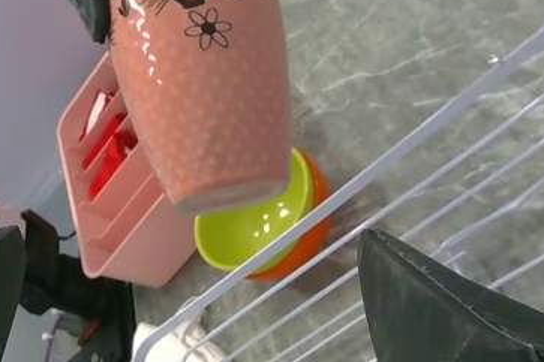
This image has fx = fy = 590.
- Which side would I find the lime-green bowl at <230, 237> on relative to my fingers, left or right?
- right
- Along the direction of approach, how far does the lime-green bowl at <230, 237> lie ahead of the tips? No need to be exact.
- roughly 7in
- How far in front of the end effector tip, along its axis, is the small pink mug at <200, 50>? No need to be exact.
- roughly 3in
